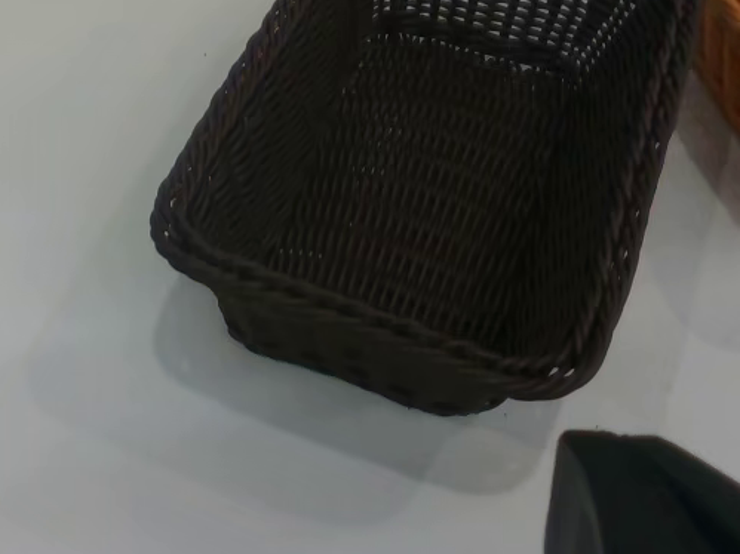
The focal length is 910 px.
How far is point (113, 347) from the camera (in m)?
0.48
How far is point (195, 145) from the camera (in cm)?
42.1
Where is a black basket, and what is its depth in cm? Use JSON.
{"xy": [442, 178], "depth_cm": 51.8}
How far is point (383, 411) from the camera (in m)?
0.46
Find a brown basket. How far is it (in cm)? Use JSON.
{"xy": [711, 2], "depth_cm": 51.7}
